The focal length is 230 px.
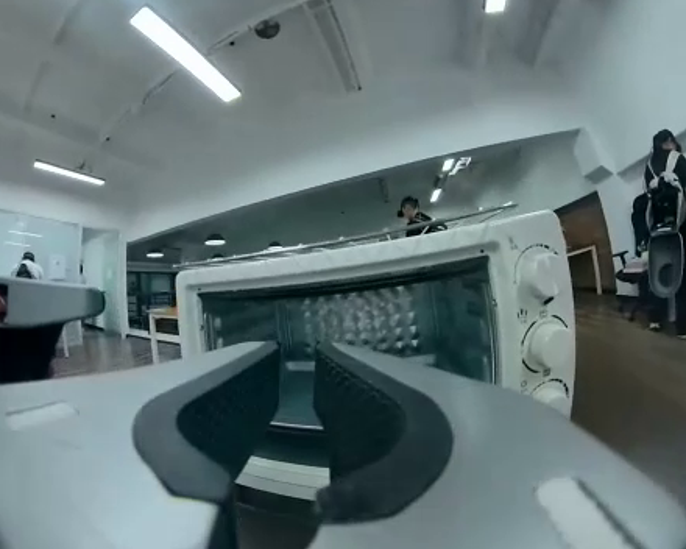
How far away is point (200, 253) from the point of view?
4008mm

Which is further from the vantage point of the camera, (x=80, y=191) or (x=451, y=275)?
(x=80, y=191)

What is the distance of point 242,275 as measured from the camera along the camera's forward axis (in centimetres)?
23.3

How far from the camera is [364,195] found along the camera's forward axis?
427.0 centimetres

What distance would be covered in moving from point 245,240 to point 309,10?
373.8cm

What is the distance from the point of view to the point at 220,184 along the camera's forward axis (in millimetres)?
2874

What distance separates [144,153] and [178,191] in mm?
912

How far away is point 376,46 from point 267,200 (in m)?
2.304

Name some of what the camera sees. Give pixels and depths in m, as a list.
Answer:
- oven (417,300): 0.444 m

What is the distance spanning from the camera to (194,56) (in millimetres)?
1112

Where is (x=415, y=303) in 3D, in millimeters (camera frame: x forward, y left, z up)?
(445, -134, -55)

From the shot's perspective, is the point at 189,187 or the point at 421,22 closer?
the point at 421,22

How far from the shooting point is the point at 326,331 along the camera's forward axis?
0.480 meters

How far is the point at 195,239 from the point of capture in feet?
12.953

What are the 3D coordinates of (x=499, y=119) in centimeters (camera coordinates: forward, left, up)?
(217.2, -190.3, 165.4)

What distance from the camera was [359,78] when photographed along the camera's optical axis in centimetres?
230.7

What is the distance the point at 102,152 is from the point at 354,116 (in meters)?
4.097

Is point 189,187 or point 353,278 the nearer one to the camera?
point 353,278
